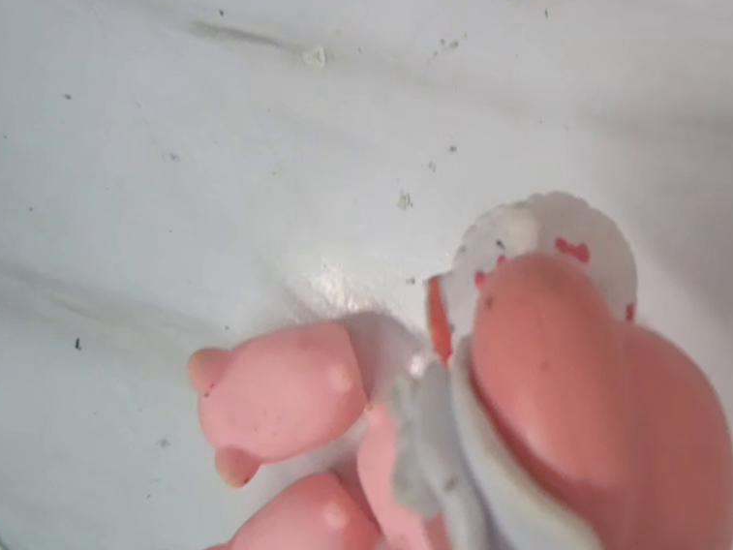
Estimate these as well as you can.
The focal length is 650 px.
**Question:** If you stretched a string from the spot at (153, 55) straight to the spot at (268, 141), how long would it be?
A: 3.7 inches
B: 0.8 inches
C: 0.4 inches
D: 1.7 inches
**Answer:** D

**Question:** How much distance lies between the spot at (292, 468) and the spot at (134, 292), point to point?
A: 1.7 inches
B: 2.7 inches
**Answer:** B

**Question:** From the camera's viewpoint, is the spot at (268, 141) closer in than the spot at (552, 94)?
A: No
B: Yes
**Answer:** A

**Question:** Could you figure out which of the spot at (292, 468) and the spot at (703, 526) is farther away?
A: the spot at (292, 468)
B: the spot at (703, 526)
**Answer:** A

